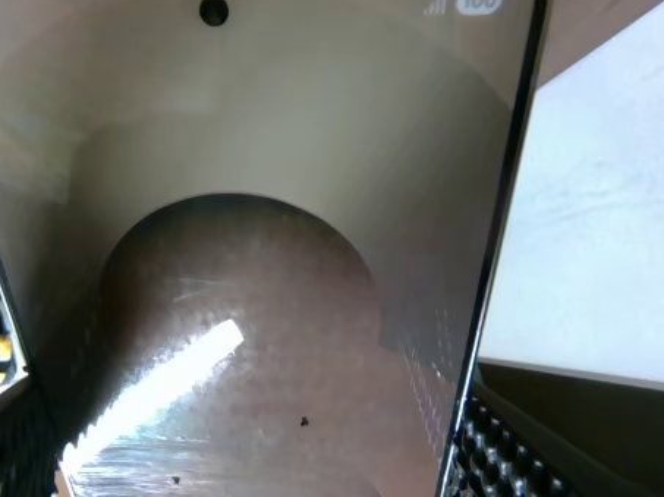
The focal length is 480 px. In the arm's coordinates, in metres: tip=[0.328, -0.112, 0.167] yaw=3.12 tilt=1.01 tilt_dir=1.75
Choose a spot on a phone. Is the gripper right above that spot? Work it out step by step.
Phone: at (236, 132)
Where the gripper would land: (257, 402)
Error right in the image ≈ 0.010 m (measured in the arm's xy plane; from this camera angle, the point appears left of the landing spot)
Error up in the image ≈ 0.032 m
Image right, in the arm's axes = (cos(yaw), sin(yaw)) = (cos(3.12), sin(3.12)) = (-1.000, 0.022)
Image up, in the arm's axes = (-sin(yaw), cos(yaw)) = (-0.022, -1.000)
Move = error right × image right + error up × image up = 0.010 × (-1.000, 0.022) + 0.032 × (-0.022, -1.000) = (-0.011, -0.032) m
Target = tip + move = (0.328, -0.112) + (-0.011, -0.032) = (0.317, -0.144) m
Distance to move = √((-0.011)² + (-0.032)²) = 0.034 m
Lined up (within 0.02 m)? 0.034 ≥ 0.02, so no
